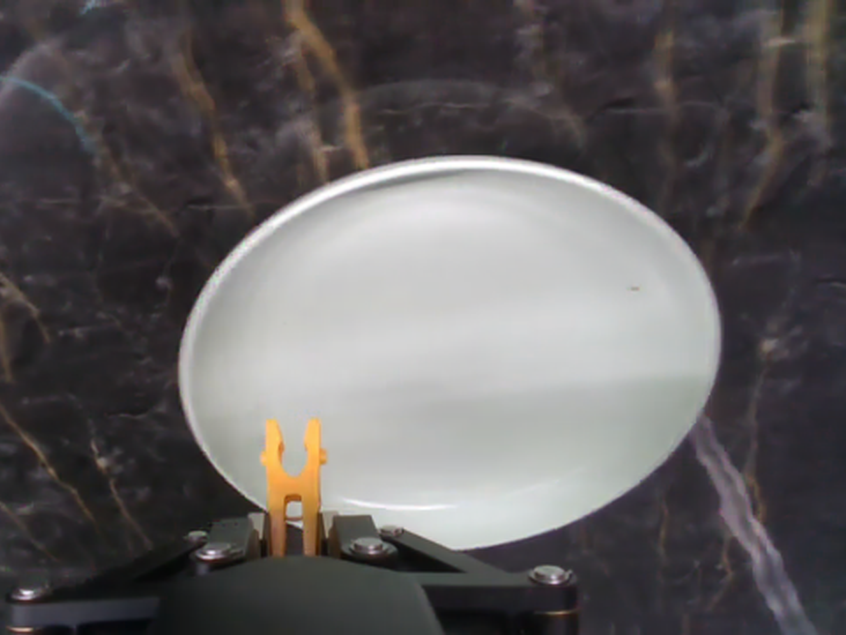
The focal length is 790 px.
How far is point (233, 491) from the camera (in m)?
0.383
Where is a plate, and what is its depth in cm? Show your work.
Pixel: (460, 309)
Endpoints: (204, 291), (703, 402)
Span in the image = sqrt((703 - 204)^2 + (402 - 291)^2) = 511 px
Real span: about 19.1 cm
Distance from the camera = focal length * real span / span in the image = 790 * 19.1 / 511 = 29.5 cm
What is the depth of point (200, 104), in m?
0.262
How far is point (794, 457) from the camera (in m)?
0.366
